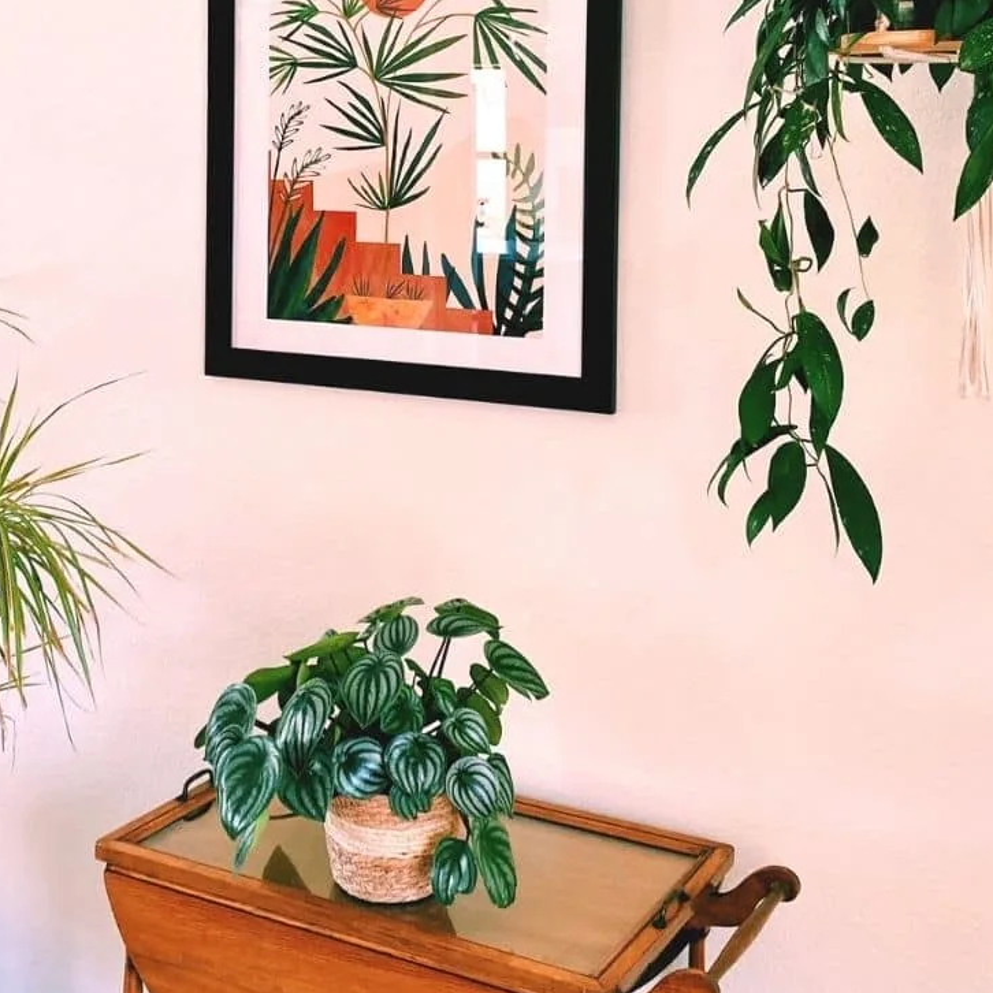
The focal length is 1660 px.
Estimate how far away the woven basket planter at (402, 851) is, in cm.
164.4
